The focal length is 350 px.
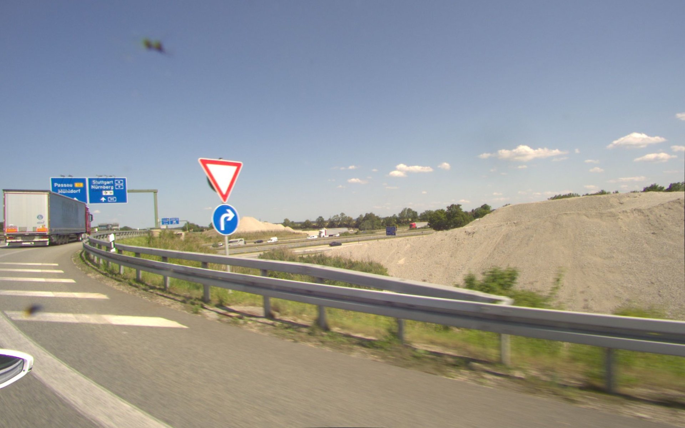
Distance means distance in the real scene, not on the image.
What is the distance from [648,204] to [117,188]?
229 ft

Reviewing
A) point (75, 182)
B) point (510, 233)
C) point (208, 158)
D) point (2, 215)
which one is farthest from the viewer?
point (75, 182)

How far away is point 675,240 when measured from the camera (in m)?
23.9

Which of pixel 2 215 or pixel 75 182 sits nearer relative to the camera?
pixel 2 215

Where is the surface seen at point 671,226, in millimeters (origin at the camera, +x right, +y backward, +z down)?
(23375, -24908, 408)

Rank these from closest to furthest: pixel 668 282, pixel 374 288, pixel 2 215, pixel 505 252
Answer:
pixel 668 282, pixel 2 215, pixel 505 252, pixel 374 288

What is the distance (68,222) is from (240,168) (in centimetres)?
3017

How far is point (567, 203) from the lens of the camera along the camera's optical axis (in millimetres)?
38731

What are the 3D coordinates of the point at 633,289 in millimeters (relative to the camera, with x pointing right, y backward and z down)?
(18332, -22102, 4189)

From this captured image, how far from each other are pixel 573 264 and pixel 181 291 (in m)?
26.7

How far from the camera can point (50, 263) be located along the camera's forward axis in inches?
559

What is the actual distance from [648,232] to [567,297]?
27.7 ft

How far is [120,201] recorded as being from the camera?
2244 inches

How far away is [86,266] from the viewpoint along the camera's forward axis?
13.1m

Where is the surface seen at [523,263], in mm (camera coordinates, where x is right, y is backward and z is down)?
(14438, -27923, 3257)

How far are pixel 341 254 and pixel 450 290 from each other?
89.3 feet

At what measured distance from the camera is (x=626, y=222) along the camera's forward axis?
88.0 feet

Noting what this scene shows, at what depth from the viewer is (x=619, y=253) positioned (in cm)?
2465

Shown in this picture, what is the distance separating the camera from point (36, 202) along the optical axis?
25.2 meters

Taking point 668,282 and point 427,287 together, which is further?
point 427,287

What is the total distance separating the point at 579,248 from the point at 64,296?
3026cm

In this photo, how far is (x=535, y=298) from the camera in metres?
24.5

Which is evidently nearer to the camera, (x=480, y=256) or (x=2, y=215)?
(x=2, y=215)
